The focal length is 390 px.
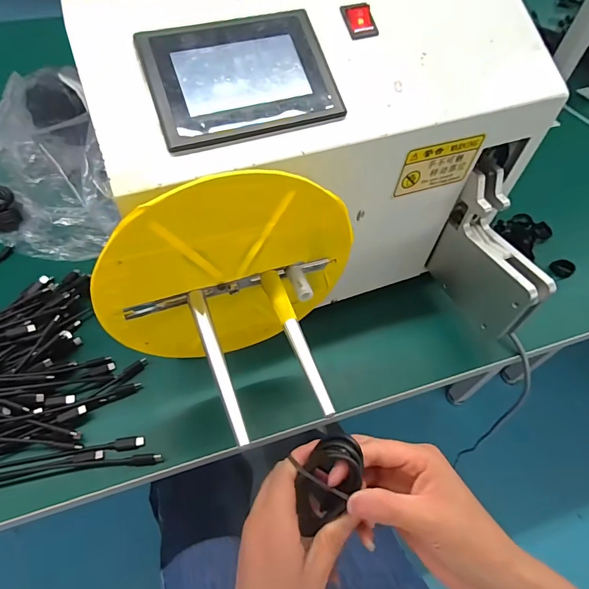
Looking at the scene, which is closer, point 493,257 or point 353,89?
point 353,89

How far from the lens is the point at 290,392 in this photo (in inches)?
21.71

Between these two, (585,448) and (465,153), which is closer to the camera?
(465,153)

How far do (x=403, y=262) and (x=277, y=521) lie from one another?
33.8 cm

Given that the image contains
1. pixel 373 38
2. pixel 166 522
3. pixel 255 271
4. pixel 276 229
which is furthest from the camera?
pixel 166 522

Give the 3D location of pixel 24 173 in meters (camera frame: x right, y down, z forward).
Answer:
(-0.342, -0.153, 0.462)

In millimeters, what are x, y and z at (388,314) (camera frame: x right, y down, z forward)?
(126, 28, 544)

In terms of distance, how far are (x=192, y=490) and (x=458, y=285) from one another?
443mm

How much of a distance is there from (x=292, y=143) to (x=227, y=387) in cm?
18.3

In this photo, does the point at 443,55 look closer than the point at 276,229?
No

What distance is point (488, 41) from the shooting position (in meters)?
0.355

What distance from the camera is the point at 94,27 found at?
10.92 inches

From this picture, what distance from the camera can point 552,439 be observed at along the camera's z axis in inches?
50.00

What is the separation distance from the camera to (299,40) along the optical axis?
1.009 feet

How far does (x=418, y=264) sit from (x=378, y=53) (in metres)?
0.247

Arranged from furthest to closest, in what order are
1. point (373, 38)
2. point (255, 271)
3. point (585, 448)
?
point (585, 448)
point (373, 38)
point (255, 271)

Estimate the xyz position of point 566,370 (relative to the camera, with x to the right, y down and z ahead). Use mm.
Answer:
(805, 229, 1233)

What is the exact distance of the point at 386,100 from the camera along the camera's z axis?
1.047 feet

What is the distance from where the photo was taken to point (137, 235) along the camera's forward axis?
22.9 cm

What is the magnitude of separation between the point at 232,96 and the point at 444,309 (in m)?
0.364

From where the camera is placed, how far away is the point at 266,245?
0.282 metres

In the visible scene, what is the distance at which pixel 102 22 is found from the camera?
0.281 metres

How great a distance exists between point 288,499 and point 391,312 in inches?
13.10
